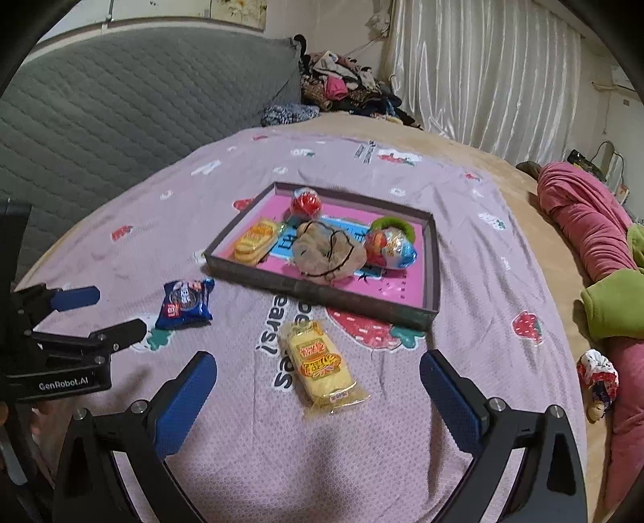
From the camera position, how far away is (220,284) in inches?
12.23

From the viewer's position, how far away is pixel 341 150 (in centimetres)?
67.7

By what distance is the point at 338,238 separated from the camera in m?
0.304

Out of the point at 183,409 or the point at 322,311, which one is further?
the point at 322,311

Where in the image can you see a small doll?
(598,382)

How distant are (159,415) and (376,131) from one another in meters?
1.261

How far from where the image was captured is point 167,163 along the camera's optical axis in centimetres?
65.4

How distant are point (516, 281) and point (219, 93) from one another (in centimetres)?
117.8

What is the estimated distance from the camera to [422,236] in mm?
392

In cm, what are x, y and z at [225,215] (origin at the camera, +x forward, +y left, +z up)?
(41.6, 17.2, 11.9)

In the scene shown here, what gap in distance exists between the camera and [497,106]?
1.491 meters

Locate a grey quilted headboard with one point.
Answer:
[121, 109]

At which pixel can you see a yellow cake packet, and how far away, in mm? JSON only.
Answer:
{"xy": [320, 364], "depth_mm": 205}

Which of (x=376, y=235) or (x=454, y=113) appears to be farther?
(x=454, y=113)

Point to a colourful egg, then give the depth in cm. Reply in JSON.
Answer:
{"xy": [393, 248], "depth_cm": 30.2}

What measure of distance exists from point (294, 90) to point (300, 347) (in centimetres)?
170.8

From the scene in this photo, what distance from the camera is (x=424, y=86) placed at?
161.0cm

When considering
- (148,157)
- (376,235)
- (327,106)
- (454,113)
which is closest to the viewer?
(376,235)

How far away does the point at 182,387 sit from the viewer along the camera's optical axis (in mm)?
78

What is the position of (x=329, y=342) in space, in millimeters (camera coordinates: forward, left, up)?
(226, -9, -57)

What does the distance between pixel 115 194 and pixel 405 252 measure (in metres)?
0.759
